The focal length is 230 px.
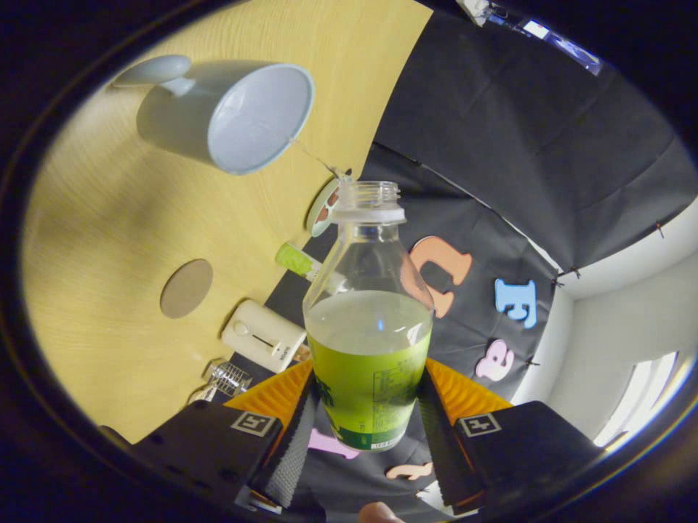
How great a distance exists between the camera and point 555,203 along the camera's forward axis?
74.4 cm

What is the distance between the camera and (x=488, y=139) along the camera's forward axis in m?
0.68

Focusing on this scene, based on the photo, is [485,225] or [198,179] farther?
[485,225]

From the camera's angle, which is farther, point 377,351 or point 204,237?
point 204,237

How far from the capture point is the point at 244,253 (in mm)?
358

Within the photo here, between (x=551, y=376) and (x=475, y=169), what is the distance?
1.83 meters

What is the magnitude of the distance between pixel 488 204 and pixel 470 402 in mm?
1126

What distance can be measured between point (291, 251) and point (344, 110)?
326mm

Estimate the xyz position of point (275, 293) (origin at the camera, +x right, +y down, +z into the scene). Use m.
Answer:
(-0.223, 0.108, 0.682)

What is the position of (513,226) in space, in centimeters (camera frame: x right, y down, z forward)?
(84.5, -21.4, 98.2)

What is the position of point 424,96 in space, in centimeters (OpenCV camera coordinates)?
(26.0, -72.6, 62.9)

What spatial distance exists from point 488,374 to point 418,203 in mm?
933

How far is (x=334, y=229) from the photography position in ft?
2.48

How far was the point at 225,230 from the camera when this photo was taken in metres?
0.27

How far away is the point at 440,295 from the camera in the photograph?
2.675ft

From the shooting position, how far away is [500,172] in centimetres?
77.6

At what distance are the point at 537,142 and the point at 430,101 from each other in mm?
488

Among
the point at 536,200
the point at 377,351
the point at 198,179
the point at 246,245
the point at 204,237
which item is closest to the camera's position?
the point at 377,351

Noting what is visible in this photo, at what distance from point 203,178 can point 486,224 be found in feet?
3.53

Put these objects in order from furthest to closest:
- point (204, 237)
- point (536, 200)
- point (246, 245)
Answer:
point (536, 200), point (246, 245), point (204, 237)

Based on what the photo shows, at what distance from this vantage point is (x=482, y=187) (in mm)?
879

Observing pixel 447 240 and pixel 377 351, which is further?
pixel 447 240

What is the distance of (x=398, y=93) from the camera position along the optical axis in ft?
2.14
